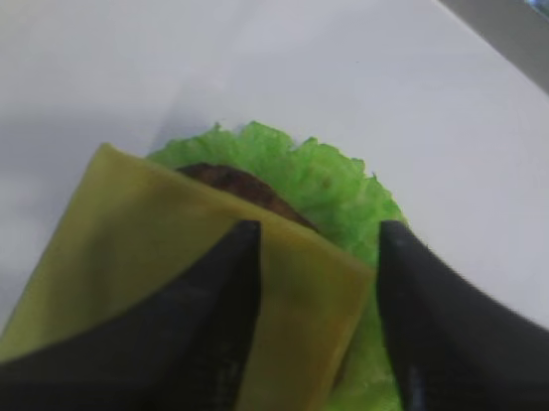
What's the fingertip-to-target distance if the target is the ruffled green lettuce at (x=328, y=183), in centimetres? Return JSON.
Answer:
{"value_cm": 4.5}
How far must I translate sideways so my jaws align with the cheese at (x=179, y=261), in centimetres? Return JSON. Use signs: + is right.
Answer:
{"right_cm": -4.0}
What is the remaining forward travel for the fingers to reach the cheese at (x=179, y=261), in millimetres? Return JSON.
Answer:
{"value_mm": 16}
